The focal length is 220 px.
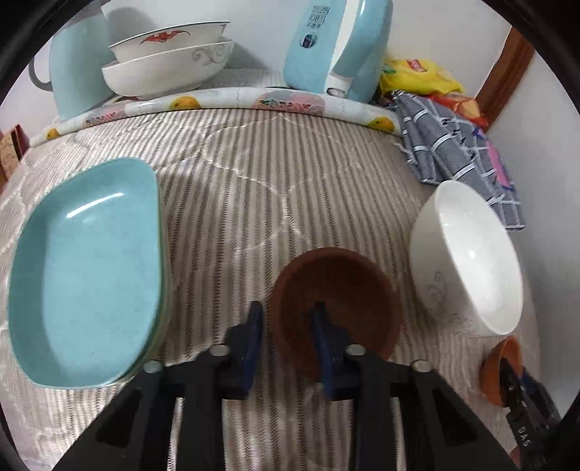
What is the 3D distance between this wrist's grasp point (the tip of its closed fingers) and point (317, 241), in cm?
5.4

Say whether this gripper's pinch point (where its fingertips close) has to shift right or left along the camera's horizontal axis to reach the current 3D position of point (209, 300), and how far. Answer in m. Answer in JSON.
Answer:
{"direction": "left", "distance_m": 0.046}

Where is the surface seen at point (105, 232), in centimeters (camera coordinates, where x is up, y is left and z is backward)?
(1.4, 12.7, -11.9)

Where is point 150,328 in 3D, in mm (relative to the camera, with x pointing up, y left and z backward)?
(-31, 54, -74)

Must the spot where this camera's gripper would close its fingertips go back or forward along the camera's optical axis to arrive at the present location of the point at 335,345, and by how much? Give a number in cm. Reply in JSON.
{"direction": "back", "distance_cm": 5.1}

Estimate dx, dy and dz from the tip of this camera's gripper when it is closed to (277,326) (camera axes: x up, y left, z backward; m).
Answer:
(0.001, 0.004, 0.033)

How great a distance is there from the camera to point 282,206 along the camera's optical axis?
166mm

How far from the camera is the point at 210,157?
17.8 cm

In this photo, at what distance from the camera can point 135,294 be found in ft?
0.355

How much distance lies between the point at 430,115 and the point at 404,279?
20.4 centimetres

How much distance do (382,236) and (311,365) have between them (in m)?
0.121

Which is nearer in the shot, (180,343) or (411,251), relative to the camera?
(180,343)

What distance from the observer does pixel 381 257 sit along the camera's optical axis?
160 mm

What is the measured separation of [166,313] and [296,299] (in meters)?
0.067

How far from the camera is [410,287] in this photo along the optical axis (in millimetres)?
154

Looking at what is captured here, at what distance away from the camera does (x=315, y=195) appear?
0.176 meters

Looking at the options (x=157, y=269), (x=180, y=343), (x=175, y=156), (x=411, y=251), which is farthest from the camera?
(x=175, y=156)

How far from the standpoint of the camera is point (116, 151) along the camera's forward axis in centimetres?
16.7

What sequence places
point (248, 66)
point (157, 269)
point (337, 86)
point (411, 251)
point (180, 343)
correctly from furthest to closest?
1. point (248, 66)
2. point (337, 86)
3. point (411, 251)
4. point (180, 343)
5. point (157, 269)

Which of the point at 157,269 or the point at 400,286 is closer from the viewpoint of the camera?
the point at 157,269

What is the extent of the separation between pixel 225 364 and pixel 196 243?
0.094m

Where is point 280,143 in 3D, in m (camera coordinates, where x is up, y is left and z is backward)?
(0.107, 0.006, -0.200)

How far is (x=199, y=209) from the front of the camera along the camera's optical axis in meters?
0.152

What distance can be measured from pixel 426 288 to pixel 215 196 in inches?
6.32

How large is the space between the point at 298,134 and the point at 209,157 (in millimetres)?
97

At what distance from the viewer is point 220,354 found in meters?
0.071
